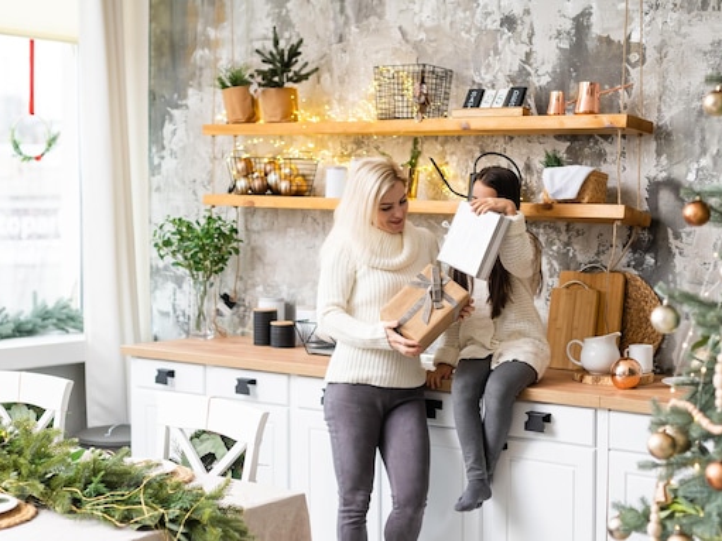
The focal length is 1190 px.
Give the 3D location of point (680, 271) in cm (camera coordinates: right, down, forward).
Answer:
(108, 0, 404)

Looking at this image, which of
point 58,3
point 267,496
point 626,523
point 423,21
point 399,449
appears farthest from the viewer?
point 58,3

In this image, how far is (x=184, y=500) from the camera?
250cm

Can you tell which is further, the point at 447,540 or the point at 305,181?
the point at 305,181

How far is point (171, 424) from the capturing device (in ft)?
10.8

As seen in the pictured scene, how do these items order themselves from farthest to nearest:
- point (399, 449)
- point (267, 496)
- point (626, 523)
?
point (399, 449), point (267, 496), point (626, 523)

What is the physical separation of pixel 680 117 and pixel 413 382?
1282 mm

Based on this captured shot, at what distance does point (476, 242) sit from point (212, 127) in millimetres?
1671

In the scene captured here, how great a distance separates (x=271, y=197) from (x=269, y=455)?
3.51ft

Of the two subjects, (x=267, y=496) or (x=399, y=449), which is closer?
(x=267, y=496)

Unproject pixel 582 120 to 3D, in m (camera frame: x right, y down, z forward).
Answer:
(0.73, -0.49, 3.95)

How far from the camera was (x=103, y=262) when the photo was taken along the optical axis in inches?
207

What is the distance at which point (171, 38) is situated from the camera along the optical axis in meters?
5.29

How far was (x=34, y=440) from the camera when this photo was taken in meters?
2.79

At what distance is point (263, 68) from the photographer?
16.5ft

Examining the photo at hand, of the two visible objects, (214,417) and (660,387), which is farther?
(660,387)

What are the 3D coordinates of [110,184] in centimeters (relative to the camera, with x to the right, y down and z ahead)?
(-110, -38, 526)

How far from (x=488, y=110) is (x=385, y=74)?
1.62 feet

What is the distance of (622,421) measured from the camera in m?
3.53

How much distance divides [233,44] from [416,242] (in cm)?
171

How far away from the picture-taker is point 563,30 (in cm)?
422

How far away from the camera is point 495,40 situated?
437 centimetres

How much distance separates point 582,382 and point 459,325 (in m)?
0.43
